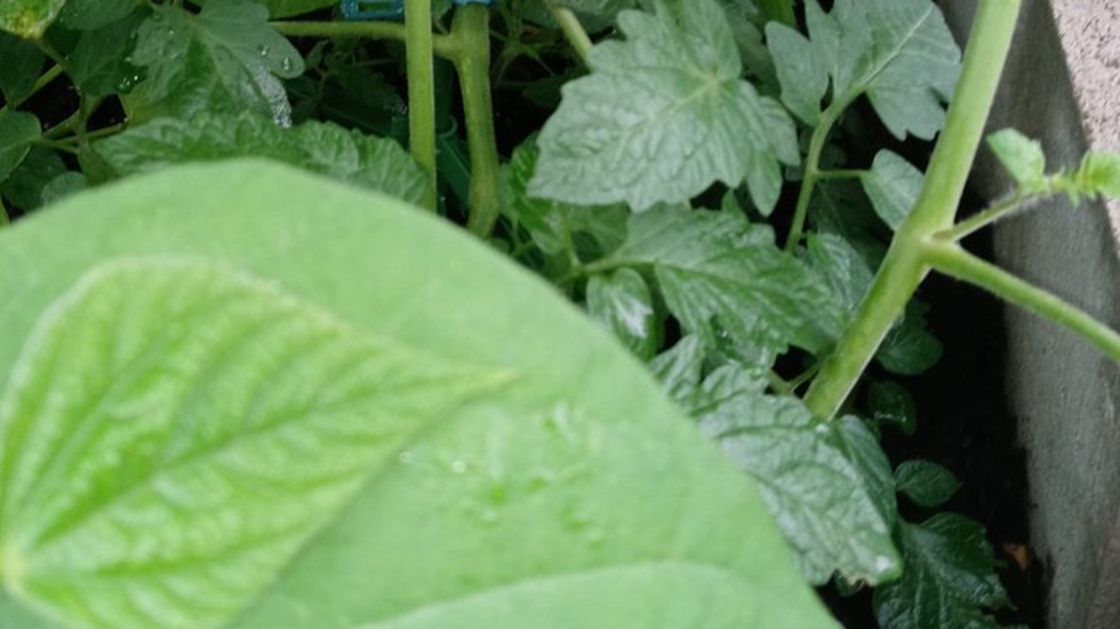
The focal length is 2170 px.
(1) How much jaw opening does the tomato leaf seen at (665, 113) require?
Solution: A gripper closing on the tomato leaf seen at (665, 113) needs an opening of about 0.059 m.
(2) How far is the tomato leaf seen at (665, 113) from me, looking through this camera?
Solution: The distance between the camera and the tomato leaf seen at (665, 113) comes out to 0.672 m.
